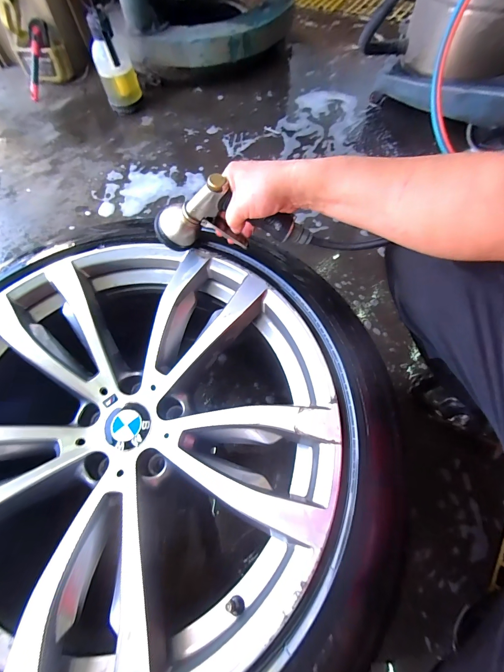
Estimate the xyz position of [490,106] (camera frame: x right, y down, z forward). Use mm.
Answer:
(734, -707, 990)

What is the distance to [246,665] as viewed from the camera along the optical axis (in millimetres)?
268

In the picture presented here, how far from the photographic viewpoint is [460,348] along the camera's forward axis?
398mm

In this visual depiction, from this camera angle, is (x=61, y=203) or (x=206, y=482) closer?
(x=206, y=482)

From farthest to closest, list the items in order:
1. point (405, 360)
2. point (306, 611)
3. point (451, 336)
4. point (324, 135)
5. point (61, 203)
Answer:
1. point (324, 135)
2. point (61, 203)
3. point (405, 360)
4. point (451, 336)
5. point (306, 611)

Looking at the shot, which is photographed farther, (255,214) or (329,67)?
(329,67)

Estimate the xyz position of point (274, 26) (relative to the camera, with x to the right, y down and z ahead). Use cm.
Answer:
(9.3, -130.1, 132.0)

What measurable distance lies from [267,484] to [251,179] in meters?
0.346

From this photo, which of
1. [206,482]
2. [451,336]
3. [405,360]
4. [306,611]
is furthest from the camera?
[405,360]

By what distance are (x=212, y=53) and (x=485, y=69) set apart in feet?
3.132

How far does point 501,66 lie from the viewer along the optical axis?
103.4 centimetres

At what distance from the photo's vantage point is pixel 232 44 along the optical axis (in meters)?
1.228

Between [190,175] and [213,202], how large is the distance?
0.766 metres

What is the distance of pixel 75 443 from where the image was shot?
0.404 meters

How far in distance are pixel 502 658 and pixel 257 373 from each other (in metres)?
0.513

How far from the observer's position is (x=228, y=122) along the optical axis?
1184 mm

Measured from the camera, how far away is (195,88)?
1282 millimetres

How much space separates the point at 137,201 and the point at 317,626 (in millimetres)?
1092

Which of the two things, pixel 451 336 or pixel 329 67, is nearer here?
pixel 451 336

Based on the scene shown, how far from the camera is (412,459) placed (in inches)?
25.15

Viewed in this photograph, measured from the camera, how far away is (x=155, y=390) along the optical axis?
0.437 meters

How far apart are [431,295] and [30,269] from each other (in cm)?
58.2

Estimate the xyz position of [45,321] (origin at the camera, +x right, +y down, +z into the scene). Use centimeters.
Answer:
(-32.6, -2.2, 48.3)
